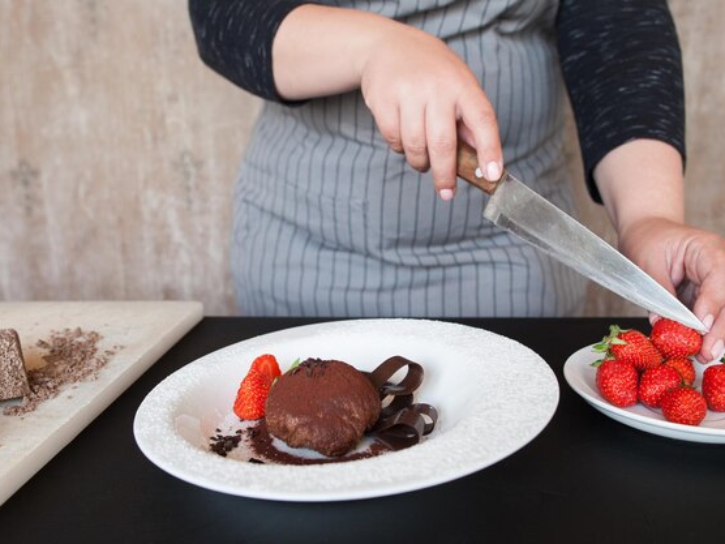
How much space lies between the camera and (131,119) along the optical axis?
1811 mm

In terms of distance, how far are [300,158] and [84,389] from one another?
518 mm

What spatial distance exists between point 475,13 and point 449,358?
553 millimetres

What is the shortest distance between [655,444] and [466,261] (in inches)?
21.0

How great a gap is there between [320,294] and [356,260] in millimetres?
78

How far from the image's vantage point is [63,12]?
176 centimetres

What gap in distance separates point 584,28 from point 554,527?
2.64 feet

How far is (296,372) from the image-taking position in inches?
26.3

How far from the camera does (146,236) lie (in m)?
1.88

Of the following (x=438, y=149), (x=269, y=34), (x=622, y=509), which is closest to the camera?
(x=622, y=509)

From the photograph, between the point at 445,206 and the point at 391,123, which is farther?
the point at 445,206

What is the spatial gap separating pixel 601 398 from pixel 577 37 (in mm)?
642

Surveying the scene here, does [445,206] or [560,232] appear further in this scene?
[445,206]

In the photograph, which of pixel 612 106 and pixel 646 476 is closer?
pixel 646 476

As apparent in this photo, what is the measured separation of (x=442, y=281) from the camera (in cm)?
113

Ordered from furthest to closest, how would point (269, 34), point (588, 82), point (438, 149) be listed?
point (588, 82) → point (269, 34) → point (438, 149)

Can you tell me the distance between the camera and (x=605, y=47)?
1.06 metres

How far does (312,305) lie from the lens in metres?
1.17

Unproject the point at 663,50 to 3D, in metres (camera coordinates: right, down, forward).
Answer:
(0.41, -0.30, 1.03)

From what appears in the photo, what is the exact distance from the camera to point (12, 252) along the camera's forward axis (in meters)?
1.93

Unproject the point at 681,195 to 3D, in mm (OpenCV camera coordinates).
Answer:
(407, -98, 959)

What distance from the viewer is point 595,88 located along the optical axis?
1.06 meters

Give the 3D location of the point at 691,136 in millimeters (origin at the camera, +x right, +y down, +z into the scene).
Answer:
(751, -309, 1713)
